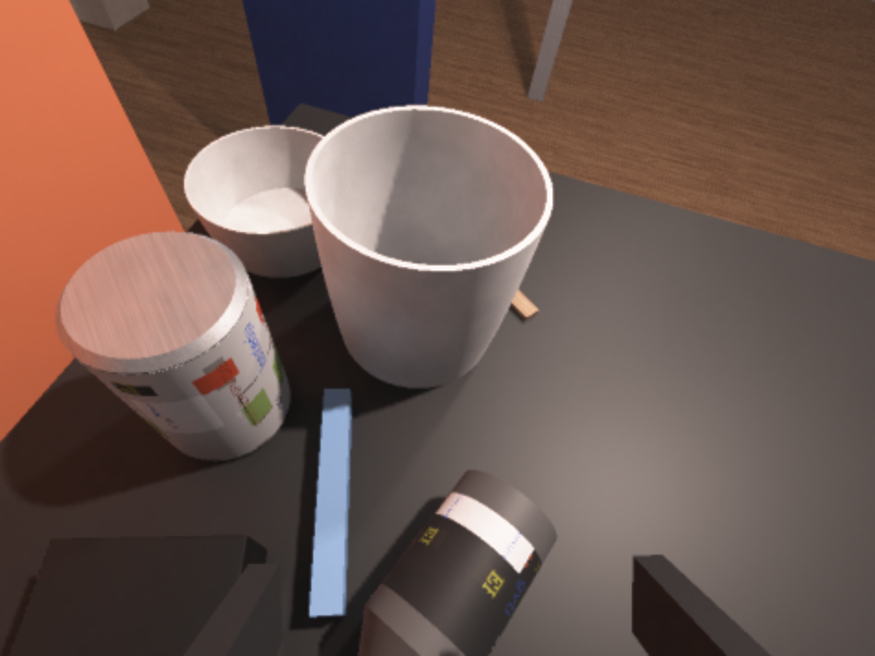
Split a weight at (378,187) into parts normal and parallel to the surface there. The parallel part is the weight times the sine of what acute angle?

88 deg

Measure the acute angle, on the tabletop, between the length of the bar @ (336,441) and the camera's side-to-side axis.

86 deg

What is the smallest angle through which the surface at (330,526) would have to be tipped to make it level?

0 deg

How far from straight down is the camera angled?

35 deg

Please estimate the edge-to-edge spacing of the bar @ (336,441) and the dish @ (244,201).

10.1 cm

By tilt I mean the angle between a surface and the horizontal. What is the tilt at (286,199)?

0 deg

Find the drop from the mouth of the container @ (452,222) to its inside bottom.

11.4 cm

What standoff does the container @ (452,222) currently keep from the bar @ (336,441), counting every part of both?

2.1 cm

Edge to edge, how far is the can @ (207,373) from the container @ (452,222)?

3.6 cm

